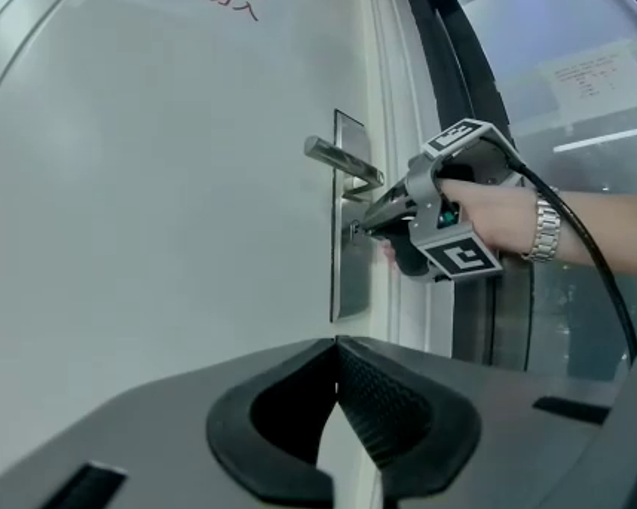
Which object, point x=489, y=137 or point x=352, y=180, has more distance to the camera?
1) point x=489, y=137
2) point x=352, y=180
2

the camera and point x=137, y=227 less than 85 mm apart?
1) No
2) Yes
1

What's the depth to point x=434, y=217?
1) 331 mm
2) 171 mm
2

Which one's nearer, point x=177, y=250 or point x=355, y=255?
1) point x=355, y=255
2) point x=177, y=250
2

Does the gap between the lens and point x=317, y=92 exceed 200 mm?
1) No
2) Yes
2

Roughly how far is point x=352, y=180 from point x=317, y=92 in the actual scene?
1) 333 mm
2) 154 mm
2

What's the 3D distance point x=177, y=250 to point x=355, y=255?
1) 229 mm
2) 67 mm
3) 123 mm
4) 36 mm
1

